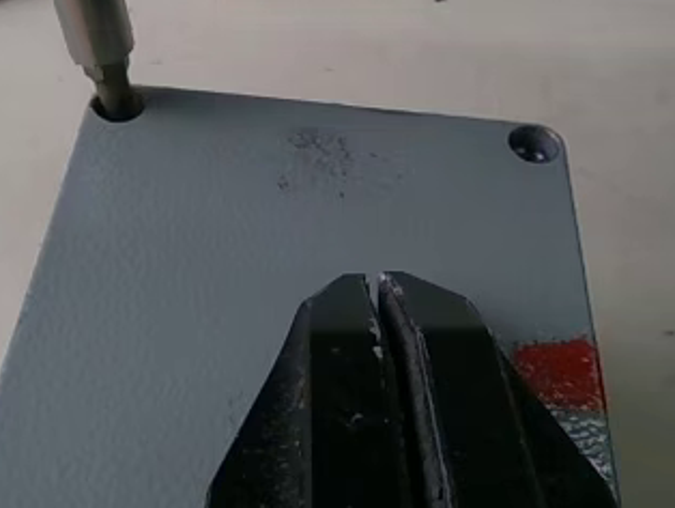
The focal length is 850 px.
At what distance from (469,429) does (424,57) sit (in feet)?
0.538

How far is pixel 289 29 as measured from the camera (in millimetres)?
220

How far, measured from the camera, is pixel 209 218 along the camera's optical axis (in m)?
0.114

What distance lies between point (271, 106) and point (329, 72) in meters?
0.089

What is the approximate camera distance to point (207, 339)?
4.07 inches

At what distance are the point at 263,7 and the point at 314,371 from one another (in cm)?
16.5

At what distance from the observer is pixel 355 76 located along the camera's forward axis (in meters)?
0.212

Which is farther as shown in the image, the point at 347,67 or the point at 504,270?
the point at 347,67

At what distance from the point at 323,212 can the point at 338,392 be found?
0.045 m

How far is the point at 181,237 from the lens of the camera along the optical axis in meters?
0.112

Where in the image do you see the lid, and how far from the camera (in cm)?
[252,257], 11.1 cm

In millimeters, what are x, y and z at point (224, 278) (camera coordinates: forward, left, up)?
(109, 15, -3)

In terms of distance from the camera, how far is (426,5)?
0.231 m

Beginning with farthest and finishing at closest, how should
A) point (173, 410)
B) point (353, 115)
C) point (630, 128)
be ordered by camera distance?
point (630, 128)
point (353, 115)
point (173, 410)

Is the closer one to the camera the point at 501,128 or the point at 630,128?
the point at 501,128

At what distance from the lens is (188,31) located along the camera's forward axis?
0.711 feet

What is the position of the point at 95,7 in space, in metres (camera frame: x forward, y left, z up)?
(0.099, 0.029, 0.030)

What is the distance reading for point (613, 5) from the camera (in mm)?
239
